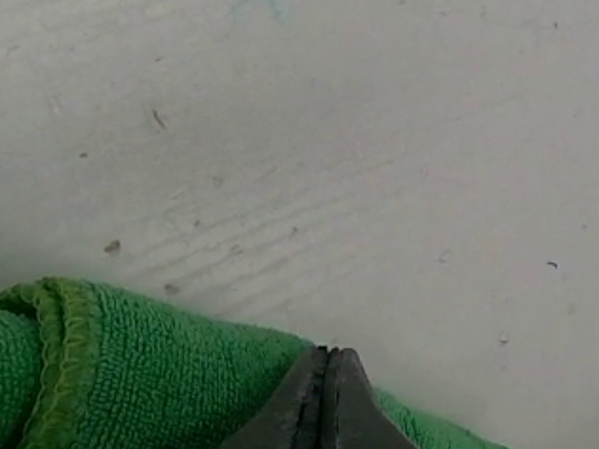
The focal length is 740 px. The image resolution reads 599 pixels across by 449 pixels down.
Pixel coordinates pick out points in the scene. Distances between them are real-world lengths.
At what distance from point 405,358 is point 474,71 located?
0.281 feet

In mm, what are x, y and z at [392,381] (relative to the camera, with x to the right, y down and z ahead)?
(26, 43, 203)

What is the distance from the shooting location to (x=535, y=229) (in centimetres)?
22.9

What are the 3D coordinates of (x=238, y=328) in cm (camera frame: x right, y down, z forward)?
(-1.2, 2.0, 14.7)

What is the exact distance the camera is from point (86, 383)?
116 millimetres

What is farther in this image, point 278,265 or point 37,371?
point 278,265

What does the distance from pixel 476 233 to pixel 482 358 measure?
38 mm

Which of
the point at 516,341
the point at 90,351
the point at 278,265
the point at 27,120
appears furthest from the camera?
the point at 516,341

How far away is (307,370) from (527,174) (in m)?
0.13

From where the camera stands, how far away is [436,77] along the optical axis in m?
0.21

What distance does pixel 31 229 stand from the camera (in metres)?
0.15

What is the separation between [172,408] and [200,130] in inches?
2.76

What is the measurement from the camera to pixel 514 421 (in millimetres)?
228

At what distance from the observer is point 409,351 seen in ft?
0.67

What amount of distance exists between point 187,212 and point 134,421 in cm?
6.2

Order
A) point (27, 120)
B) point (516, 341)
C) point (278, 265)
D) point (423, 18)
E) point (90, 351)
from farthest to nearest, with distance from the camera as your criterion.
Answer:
point (516, 341), point (423, 18), point (278, 265), point (27, 120), point (90, 351)

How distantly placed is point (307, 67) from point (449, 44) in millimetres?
48

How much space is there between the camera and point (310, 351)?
14.9 centimetres

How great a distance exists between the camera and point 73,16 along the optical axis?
0.16 m

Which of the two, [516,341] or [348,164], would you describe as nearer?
[348,164]

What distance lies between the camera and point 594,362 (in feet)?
0.81

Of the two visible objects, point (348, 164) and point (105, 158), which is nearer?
point (105, 158)

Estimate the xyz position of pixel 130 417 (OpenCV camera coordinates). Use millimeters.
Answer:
(-26, 30, 119)
